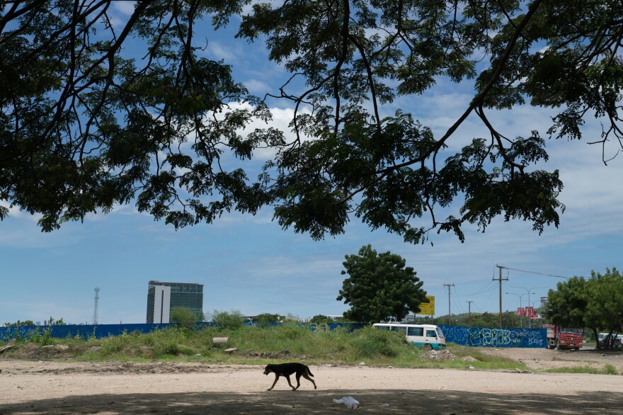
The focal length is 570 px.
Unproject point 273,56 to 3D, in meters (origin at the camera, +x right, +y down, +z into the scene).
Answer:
(-0.77, -3.07, 11.49)

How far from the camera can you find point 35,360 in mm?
24062

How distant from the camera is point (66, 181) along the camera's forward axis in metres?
9.40

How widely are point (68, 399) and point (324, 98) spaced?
7529 millimetres

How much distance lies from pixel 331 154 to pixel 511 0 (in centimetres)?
588

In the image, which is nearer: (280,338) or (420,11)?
(420,11)

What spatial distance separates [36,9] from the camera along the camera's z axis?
9367 millimetres

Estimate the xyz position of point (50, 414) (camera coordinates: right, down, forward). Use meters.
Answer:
(-3.63, 2.88, 7.88)

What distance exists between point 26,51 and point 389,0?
22.5ft

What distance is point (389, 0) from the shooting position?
11.4m

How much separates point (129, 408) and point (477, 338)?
4299 cm

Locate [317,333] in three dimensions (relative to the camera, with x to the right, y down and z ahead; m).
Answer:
(0.31, 6.41, 28.86)

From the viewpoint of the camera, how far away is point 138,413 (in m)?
7.75

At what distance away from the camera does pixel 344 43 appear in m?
10.1

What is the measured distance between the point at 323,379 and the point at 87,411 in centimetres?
843

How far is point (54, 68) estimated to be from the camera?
10.6 meters

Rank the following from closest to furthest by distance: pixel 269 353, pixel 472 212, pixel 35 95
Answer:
pixel 472 212 < pixel 35 95 < pixel 269 353

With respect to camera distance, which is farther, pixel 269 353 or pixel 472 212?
pixel 269 353

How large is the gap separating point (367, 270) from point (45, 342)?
30.2 metres

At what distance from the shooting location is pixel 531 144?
336 inches

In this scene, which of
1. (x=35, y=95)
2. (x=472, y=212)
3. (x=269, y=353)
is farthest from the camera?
(x=269, y=353)

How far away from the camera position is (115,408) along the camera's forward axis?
8.50 metres

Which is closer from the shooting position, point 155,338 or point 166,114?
point 166,114
